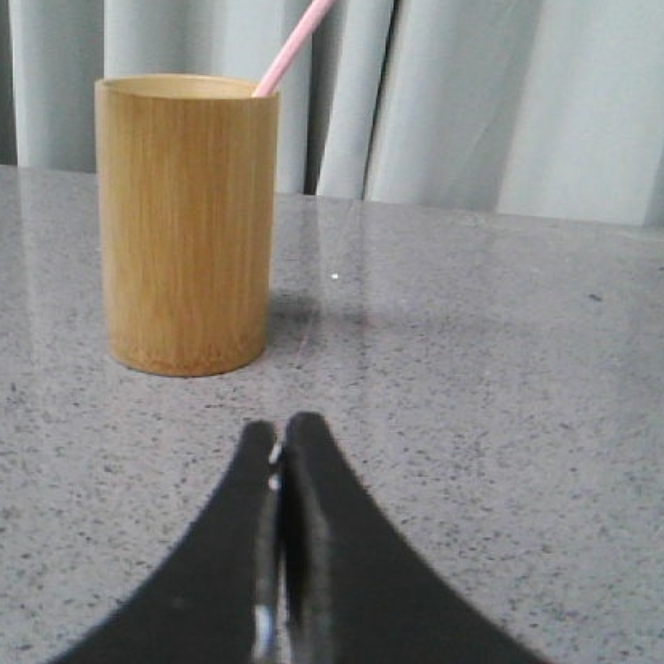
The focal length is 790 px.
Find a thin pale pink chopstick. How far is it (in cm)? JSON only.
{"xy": [309, 16], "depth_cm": 33.5}
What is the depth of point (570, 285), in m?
0.509
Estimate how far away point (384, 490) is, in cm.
28.7
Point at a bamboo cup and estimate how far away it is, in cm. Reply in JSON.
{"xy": [184, 140], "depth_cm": 32.2}
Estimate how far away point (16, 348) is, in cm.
38.0
